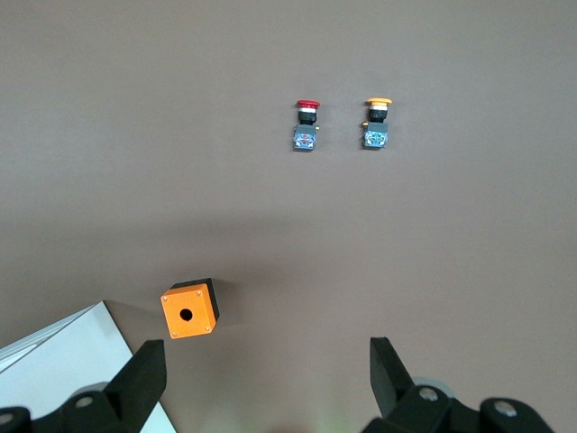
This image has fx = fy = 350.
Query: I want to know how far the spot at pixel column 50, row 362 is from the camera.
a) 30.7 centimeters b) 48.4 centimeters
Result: b)
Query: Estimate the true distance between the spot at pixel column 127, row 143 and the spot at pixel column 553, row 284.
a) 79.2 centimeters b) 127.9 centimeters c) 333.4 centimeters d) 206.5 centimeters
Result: a)
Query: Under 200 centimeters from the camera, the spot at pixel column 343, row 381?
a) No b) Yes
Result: b)
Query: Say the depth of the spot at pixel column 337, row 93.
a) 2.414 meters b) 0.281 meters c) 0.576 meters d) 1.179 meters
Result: c)
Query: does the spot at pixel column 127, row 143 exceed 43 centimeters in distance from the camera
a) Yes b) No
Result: a)
